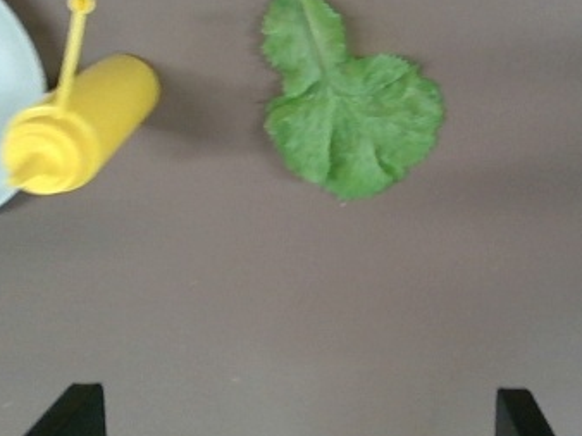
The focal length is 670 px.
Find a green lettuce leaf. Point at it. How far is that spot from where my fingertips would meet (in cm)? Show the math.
Where the fingertips would meet: at (306, 404), depth ≈ 16.4 cm
Green lettuce leaf: at (352, 123), depth ≈ 47.3 cm
Ahead = object depth − fingertip depth = 47.3 − 16.4 = 30.9 cm
Right of the fingertips ≈ 1.2 cm
Down from the fingertips ≈ -8.7 cm
Distance = √(ahead² + right² + down²) = √(30.9² + 1.2² + (-8.7)²) = 32.1 cm
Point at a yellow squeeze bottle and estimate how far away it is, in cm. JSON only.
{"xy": [57, 142], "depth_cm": 32.0}
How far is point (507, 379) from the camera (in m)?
0.568
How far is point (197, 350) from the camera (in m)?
0.544
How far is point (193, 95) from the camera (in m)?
0.471
